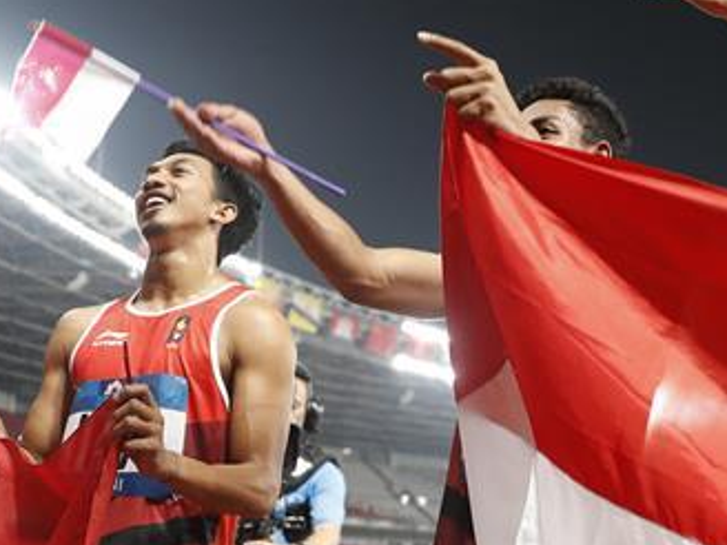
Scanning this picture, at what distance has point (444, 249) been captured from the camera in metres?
2.58

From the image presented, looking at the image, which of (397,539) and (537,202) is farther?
(397,539)

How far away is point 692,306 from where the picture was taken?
2176mm

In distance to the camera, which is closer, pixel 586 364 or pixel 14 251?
pixel 586 364

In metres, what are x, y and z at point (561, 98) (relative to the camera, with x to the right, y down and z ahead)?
(0.51, -0.45, 3.31)

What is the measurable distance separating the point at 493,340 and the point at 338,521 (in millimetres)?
3693

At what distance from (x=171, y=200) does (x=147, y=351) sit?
403 mm

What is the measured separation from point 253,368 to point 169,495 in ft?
1.17

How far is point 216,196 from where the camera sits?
348cm

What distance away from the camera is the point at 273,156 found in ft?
9.66

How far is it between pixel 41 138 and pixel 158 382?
2299mm

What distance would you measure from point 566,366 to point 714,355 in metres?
0.27

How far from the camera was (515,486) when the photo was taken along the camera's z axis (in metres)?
2.40

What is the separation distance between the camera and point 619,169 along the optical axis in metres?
2.39

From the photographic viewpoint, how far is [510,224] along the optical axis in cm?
243

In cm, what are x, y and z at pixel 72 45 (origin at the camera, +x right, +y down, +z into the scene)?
(-100, -79, 485)

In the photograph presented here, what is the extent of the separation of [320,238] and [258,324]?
46cm

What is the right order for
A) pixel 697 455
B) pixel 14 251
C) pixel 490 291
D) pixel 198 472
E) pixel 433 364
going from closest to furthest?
pixel 697 455 < pixel 490 291 < pixel 198 472 < pixel 14 251 < pixel 433 364

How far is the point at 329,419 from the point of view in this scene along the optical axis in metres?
44.2

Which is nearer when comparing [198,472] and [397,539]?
[198,472]

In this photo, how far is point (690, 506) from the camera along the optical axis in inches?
78.7

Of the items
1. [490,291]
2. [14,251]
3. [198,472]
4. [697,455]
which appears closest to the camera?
[697,455]

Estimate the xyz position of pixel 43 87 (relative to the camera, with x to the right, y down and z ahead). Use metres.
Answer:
(-1.13, -0.65, 4.94)
